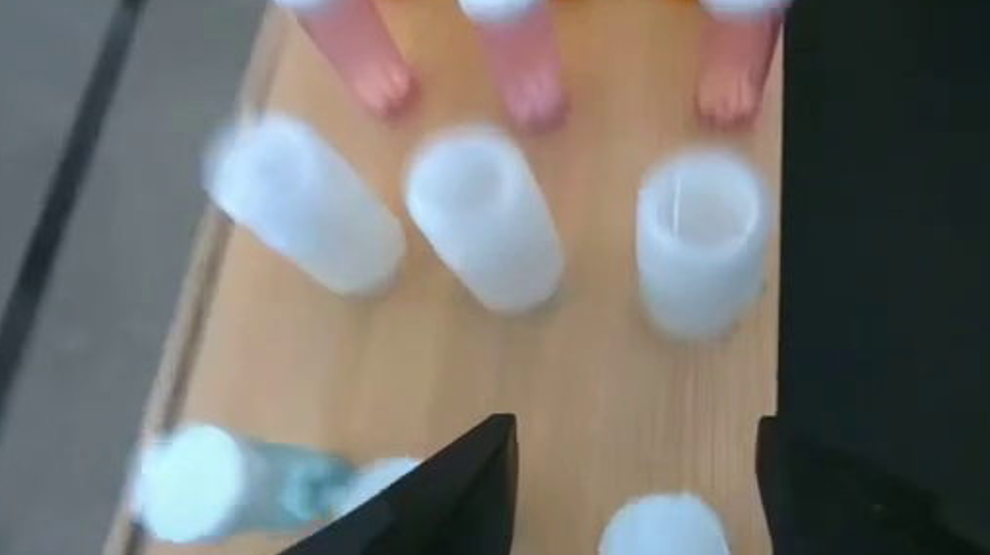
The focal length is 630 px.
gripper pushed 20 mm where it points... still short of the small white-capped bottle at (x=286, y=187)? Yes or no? yes
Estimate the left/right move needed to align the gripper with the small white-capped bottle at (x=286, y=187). 82 mm to the left
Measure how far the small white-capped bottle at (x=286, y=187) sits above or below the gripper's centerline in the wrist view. 37 mm up
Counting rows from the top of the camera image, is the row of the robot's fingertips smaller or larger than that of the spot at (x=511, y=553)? smaller
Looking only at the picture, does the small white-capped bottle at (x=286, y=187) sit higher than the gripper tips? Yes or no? yes
